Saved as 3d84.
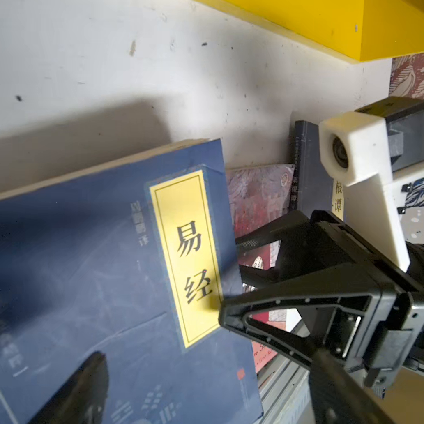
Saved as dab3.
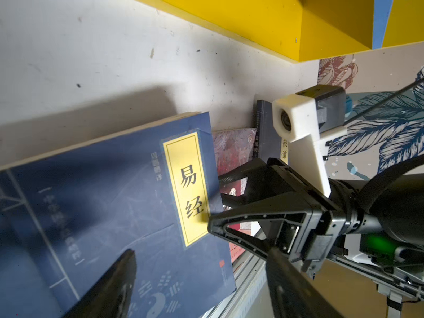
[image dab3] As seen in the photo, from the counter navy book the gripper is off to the right.
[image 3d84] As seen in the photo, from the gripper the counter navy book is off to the left.
